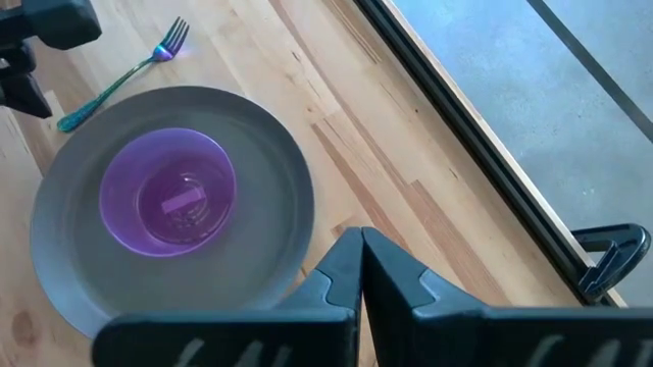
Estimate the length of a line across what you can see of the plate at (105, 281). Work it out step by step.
Real span: about 26.8 cm
Opposite edges: (30, 229), (310, 182)
Span in the image = sqrt((310 - 30)^2 + (229 - 182)^2) = 284 px
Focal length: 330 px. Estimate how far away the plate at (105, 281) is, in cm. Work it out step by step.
Distance = focal length * real span / span in the image = 330 * 26.8 / 284 = 31.1 cm
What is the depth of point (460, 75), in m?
1.405
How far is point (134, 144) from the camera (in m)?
0.339
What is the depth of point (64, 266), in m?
0.310
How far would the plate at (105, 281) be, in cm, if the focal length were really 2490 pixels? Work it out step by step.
Distance = focal length * real span / span in the image = 2490 * 26.8 / 284 = 235.0 cm
